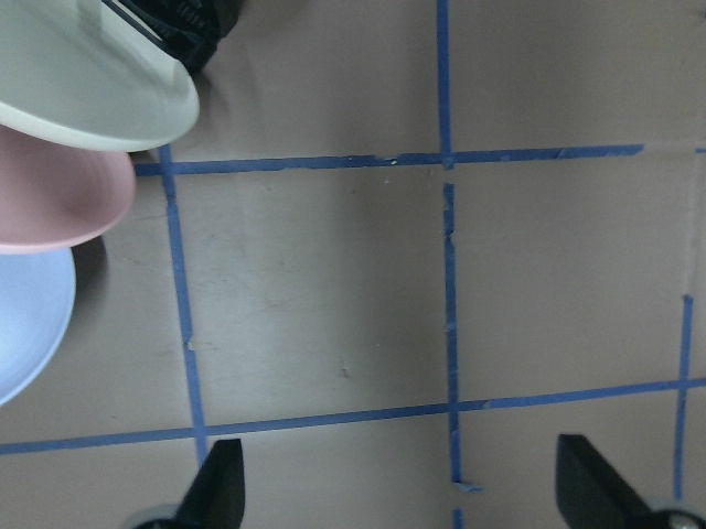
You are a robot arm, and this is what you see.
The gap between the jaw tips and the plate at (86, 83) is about 30.9 cm.
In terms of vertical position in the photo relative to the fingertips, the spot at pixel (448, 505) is further down.
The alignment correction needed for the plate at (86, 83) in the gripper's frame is 18.8 cm left and 15.6 cm up.
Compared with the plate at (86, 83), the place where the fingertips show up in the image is lower.
